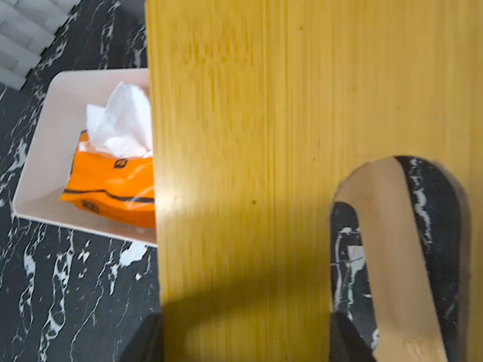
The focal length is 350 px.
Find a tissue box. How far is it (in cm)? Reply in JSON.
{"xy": [80, 88], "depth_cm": 35.8}
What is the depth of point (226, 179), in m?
0.088
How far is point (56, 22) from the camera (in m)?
0.528
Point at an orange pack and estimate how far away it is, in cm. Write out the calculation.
Location: (109, 187)
Edges: (104, 217), (126, 159)
Size in pixels = sqrt((126 - 104)^2 + (217 - 159)^2) = 62 px
True size: about 5.3 cm
Depth = focal length * true size / size in pixels = 350 * 5.3 / 62 = 29.9 cm
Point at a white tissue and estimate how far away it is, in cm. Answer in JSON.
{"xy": [119, 126], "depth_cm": 27.1}
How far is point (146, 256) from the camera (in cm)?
35.5
